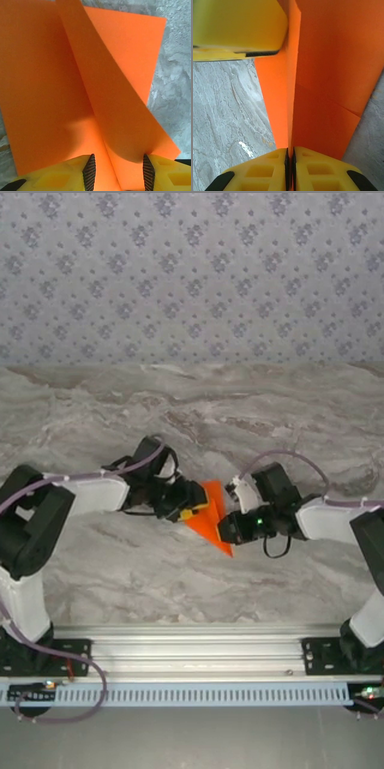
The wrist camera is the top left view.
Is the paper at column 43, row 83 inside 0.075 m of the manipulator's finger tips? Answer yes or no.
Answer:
Yes.
